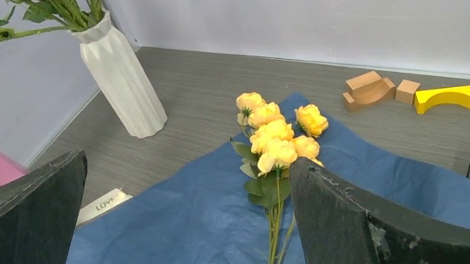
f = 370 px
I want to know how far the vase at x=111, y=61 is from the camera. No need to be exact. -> About 59 cm.
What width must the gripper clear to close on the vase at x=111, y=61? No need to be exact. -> About 8 cm.
